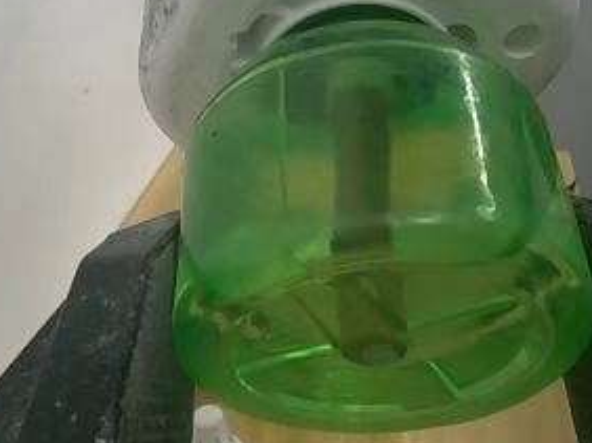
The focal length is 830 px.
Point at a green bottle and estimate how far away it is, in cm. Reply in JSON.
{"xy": [322, 313], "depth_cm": 8.0}
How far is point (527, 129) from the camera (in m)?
0.085
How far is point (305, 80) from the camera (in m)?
0.084
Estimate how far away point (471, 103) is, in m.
0.082
